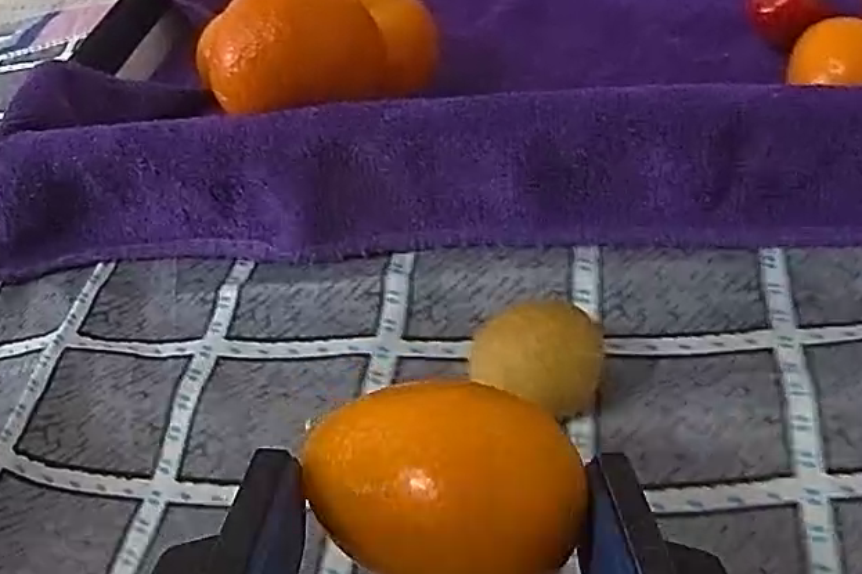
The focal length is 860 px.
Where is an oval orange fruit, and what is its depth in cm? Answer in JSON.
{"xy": [451, 487], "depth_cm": 10.1}
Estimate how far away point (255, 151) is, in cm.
19.1
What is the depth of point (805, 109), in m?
0.162
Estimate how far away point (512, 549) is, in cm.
10.1
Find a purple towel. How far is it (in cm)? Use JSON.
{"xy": [605, 93], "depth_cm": 17.2}
